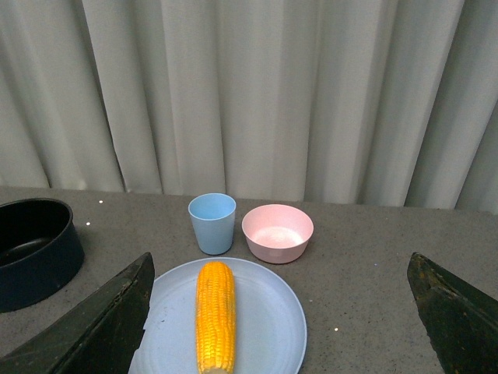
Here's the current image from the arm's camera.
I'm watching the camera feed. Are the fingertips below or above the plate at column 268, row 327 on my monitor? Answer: Above
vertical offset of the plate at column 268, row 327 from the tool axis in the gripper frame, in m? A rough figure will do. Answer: Down: 0.28 m
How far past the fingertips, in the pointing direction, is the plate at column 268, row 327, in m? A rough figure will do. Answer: About 0.18 m
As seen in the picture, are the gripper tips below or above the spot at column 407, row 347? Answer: Above
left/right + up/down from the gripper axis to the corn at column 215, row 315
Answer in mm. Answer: Left: 48 mm, down: 241 mm
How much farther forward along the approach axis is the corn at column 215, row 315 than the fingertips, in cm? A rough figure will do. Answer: About 17 cm
